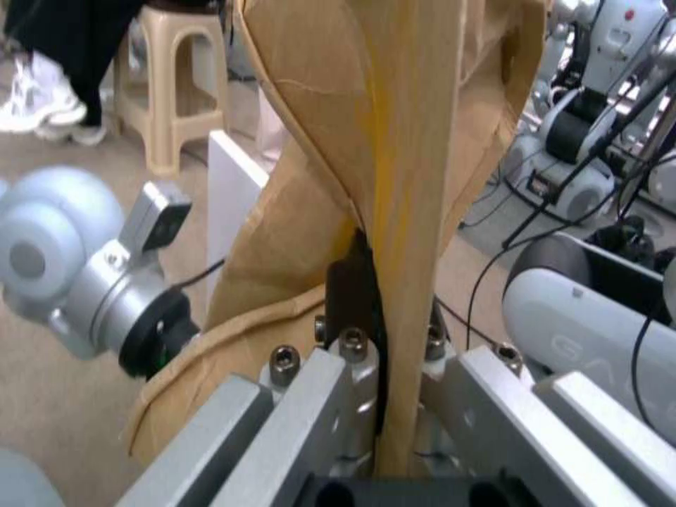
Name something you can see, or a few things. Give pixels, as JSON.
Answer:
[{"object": "bag", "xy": [395, 176]}]

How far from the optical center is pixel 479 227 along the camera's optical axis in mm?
1633

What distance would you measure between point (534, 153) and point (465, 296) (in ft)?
3.56

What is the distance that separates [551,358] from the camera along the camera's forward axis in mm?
626

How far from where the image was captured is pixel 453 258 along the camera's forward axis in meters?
1.39

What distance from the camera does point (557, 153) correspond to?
1.82 m

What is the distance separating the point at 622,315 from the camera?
572 mm

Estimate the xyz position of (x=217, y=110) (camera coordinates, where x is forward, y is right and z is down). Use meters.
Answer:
(1.418, -0.493, -0.445)

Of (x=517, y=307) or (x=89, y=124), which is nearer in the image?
(x=517, y=307)

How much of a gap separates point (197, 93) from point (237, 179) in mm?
978

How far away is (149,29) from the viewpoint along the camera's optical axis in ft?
3.69

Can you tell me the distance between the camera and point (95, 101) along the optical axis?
1.19 meters

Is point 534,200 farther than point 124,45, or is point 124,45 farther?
point 534,200

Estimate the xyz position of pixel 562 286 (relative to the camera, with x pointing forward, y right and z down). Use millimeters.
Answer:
(624, 414, 46)

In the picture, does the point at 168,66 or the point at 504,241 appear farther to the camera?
the point at 504,241

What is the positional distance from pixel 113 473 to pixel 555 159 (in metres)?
2.12

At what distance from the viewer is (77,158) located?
3.986ft

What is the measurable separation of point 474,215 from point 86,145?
5.556 feet
